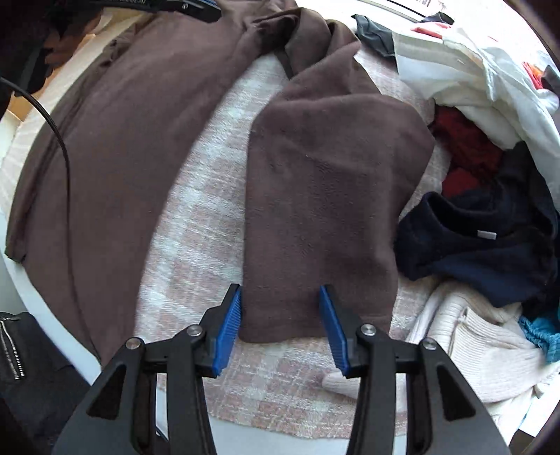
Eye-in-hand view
The depth of the point at (x=133, y=152) minus the depth of the point at (x=270, y=107) comes out to 27 millimetres.
Looking through the camera, the point at (x=158, y=194) is about 146 millimetres away.
The point at (x=263, y=204) and the point at (x=351, y=112) sit about 81 millimetres from each other.
In camera coordinates, the point at (x=351, y=112) has a depth of 116 millimetres.
